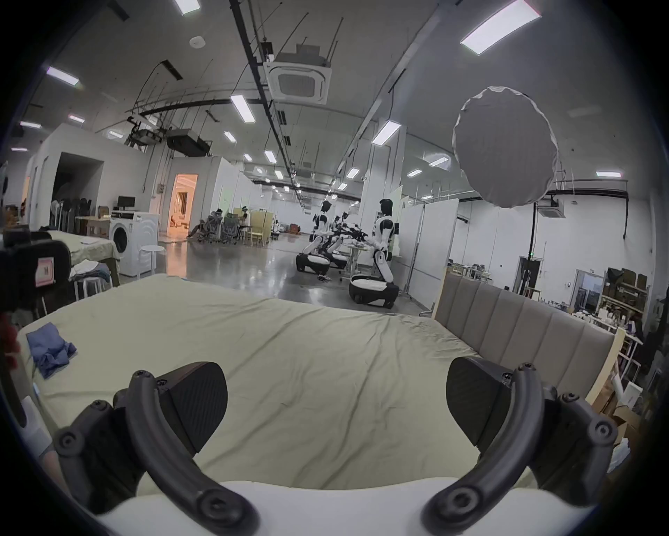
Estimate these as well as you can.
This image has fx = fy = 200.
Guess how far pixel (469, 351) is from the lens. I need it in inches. Somewhere near 31.6 in.
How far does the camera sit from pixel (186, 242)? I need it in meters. About 5.097 m.
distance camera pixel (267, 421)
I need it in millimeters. 347 mm or so.
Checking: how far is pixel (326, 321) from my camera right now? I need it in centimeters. The camera is 97.8 cm from pixel (326, 321).
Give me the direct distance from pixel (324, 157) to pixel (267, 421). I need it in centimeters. 976.7 cm
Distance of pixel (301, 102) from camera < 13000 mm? Yes.
